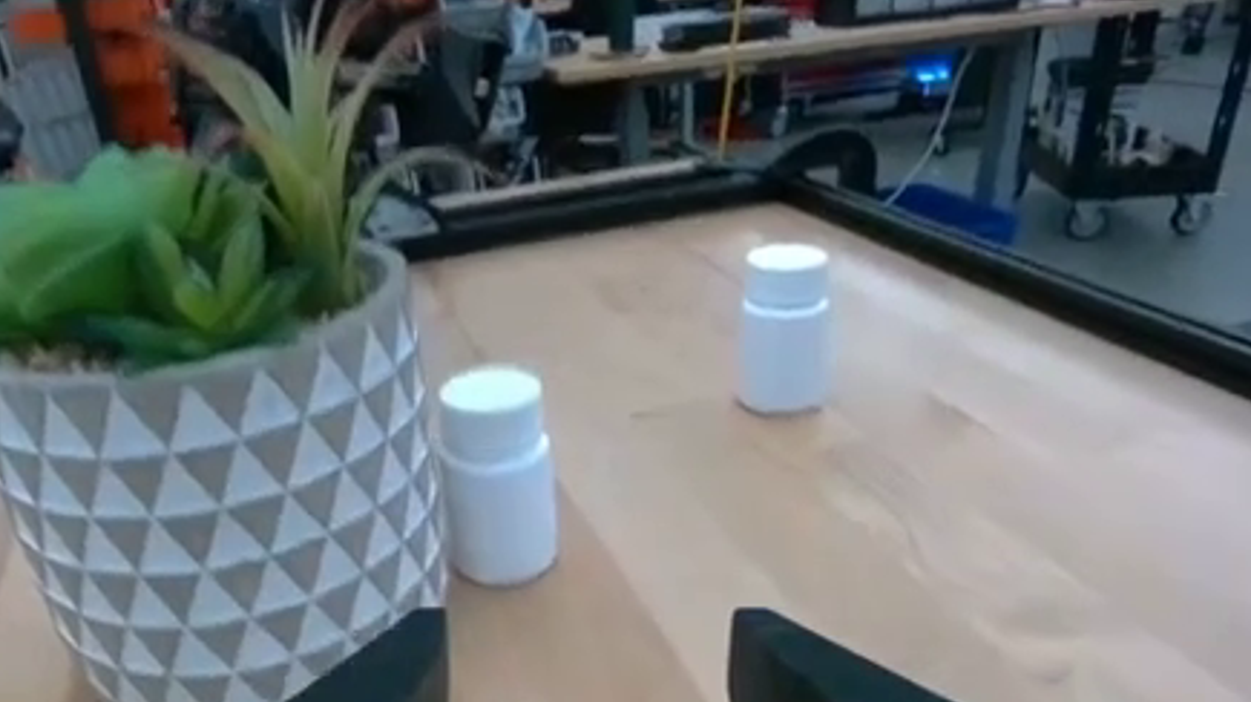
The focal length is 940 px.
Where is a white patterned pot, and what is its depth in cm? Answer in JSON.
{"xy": [220, 493], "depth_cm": 24.6}
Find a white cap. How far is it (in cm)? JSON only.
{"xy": [789, 266], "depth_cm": 41.8}
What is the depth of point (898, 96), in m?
3.712
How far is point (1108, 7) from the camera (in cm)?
263.7
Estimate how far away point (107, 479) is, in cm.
24.2
